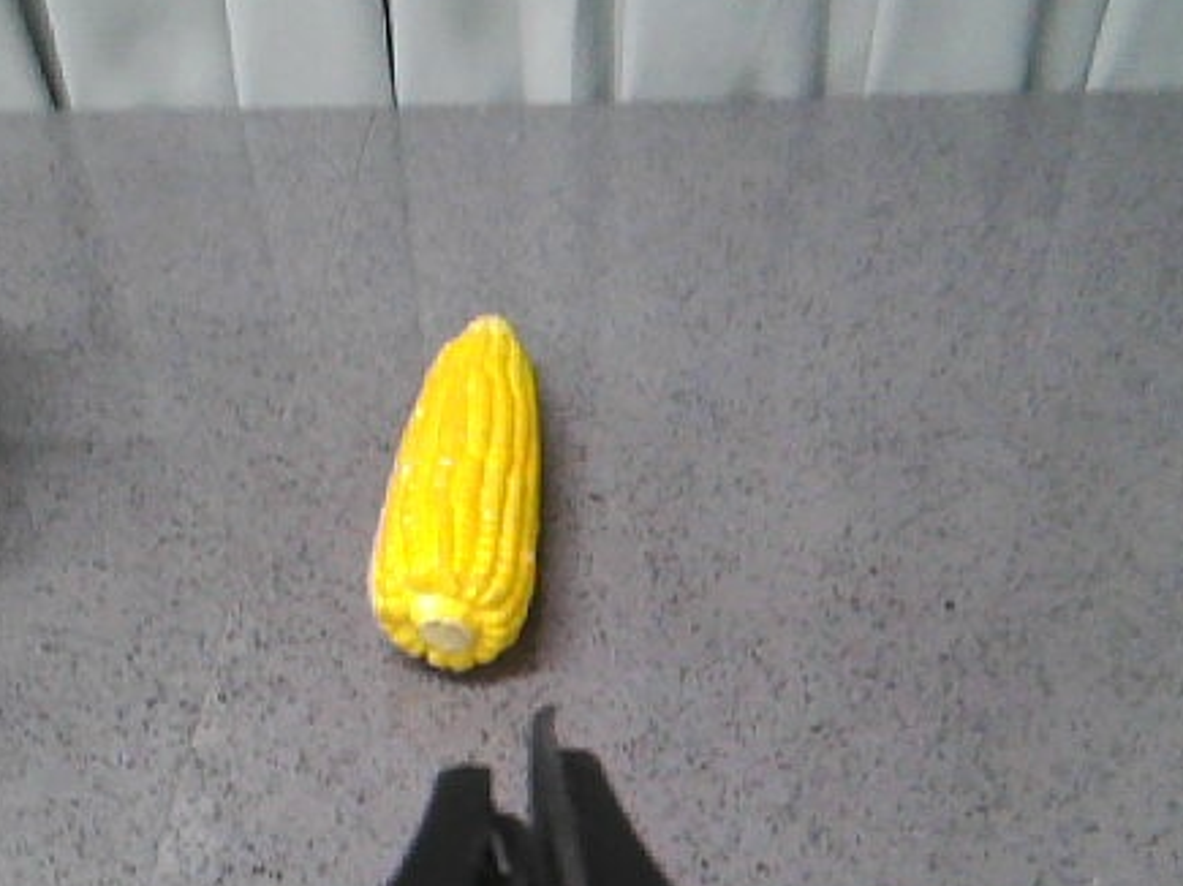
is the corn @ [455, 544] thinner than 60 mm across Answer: Yes.
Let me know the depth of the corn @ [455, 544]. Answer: 40.5 cm.
